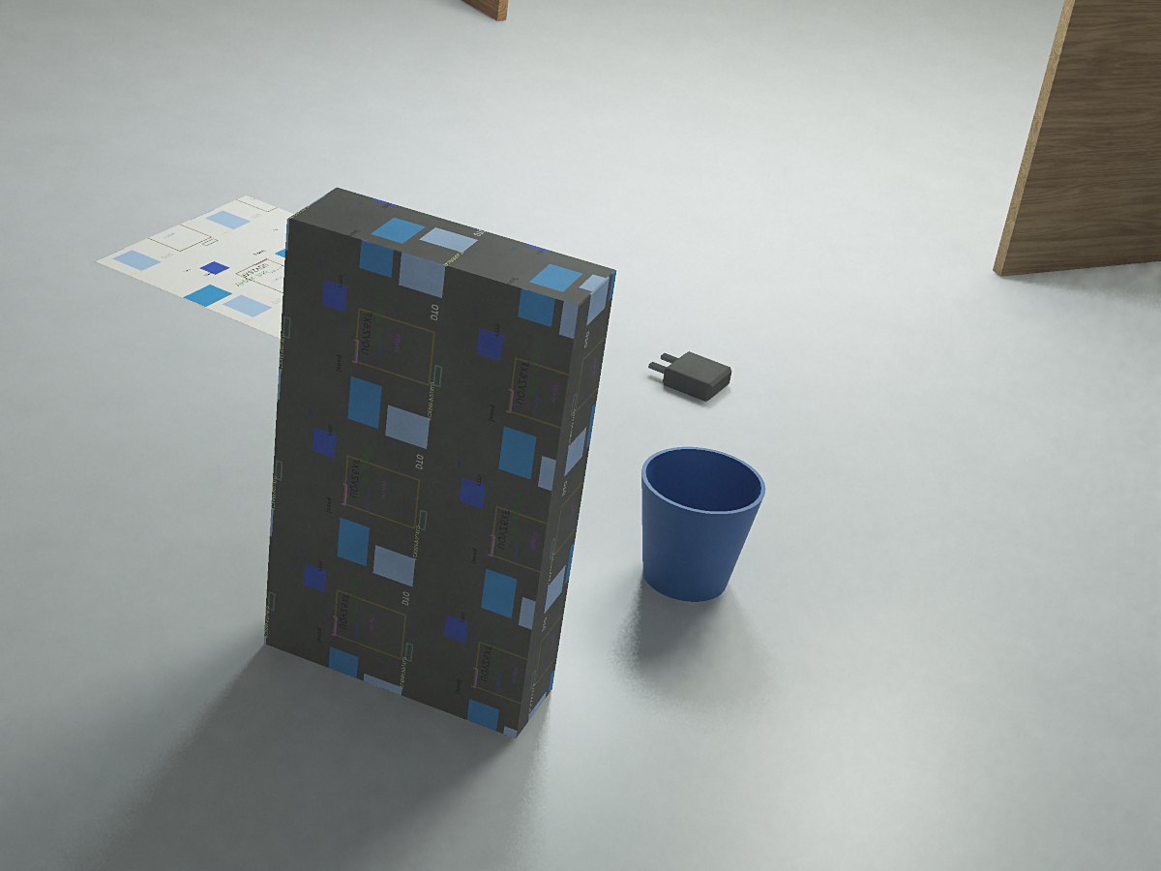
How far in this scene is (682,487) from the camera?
4.399ft

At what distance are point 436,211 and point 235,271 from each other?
0.252m

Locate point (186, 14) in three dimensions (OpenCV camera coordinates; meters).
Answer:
(-0.478, -0.511, 2.245)

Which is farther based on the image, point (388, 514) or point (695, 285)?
point (695, 285)

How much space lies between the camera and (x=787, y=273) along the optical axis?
1818 millimetres

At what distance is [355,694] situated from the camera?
3.855ft

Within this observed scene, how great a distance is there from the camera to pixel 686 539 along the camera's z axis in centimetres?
127.6

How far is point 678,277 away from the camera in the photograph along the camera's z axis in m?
1.778

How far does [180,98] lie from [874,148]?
79.0cm

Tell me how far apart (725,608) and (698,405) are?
0.293m

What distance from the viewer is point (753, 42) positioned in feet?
8.005

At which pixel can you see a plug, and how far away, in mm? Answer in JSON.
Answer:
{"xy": [694, 375], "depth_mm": 1570}

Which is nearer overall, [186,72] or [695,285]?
[695,285]

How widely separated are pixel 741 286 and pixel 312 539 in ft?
2.407

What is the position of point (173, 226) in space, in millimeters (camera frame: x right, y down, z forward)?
(-380, -195, 1729)

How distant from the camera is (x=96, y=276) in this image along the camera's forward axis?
5.323 ft

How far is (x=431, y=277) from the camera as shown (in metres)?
1.034

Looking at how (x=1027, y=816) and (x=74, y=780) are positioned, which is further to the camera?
(x=1027, y=816)
